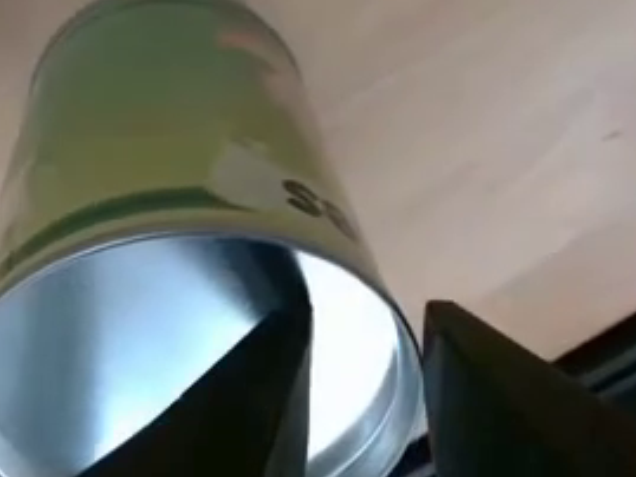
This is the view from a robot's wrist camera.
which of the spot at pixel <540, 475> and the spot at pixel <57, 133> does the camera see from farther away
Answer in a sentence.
That would be the spot at pixel <57, 133>.
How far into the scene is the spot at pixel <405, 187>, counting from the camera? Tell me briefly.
Approximately 0.212 m.
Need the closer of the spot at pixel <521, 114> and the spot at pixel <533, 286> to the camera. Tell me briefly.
The spot at pixel <521, 114>, by the look of it.
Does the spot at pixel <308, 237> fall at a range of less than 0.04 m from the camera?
Nope.
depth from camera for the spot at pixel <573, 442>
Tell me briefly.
About 0.067 m from the camera.
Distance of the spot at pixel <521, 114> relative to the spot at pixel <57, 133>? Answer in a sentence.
It comes to 0.127 m.
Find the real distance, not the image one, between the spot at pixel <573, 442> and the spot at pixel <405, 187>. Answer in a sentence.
I get 0.148 m.
